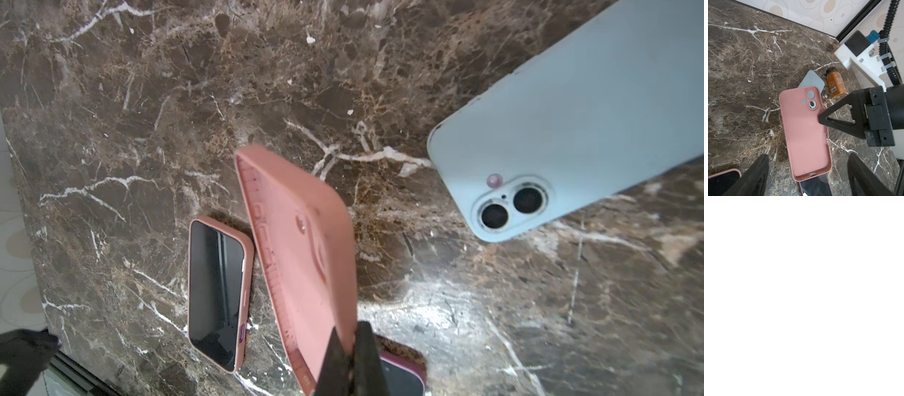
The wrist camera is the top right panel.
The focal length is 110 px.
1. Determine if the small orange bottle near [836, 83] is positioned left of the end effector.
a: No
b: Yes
a
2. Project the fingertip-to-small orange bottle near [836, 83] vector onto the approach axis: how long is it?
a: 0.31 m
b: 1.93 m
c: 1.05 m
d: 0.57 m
a
